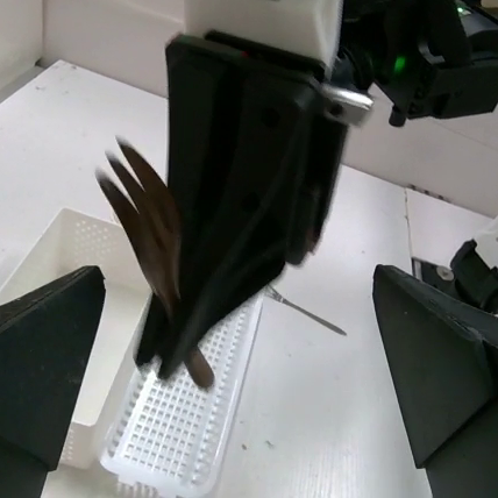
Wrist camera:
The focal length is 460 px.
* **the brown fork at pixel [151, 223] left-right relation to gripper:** left
